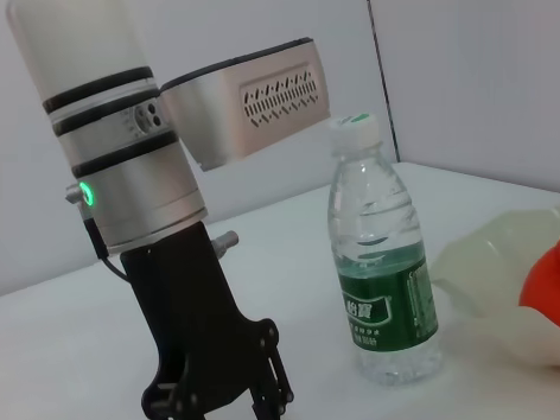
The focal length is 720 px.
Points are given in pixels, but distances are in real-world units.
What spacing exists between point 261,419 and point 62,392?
24.0cm

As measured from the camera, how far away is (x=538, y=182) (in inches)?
32.38

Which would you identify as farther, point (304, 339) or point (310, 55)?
point (304, 339)

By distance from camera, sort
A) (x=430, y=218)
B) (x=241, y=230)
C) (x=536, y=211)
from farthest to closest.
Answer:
(x=241, y=230) → (x=430, y=218) → (x=536, y=211)

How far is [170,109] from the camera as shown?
360 millimetres

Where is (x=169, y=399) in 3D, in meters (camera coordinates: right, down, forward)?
(-0.055, 0.093, 0.354)

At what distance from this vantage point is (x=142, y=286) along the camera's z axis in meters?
0.362

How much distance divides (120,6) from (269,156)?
2.128 feet

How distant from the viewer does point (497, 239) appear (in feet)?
1.802

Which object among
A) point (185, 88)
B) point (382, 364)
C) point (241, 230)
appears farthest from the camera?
point (241, 230)

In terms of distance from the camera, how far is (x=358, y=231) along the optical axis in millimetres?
449

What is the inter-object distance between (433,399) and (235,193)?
23.10 inches

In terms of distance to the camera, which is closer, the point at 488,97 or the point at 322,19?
the point at 488,97

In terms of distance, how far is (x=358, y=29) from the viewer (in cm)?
101.3

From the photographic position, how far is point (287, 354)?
21.76 inches

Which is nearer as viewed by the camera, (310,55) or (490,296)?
(310,55)

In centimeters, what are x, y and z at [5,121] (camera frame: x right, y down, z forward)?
(-32.4, -10.4, 86.1)

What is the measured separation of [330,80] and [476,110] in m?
0.225

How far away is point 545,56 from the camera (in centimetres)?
74.6

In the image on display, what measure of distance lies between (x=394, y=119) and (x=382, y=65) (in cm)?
7.9

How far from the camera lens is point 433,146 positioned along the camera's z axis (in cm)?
98.8

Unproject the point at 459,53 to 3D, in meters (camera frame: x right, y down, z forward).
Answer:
(0.216, -0.188, 0.868)

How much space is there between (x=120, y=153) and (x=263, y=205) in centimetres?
66.5
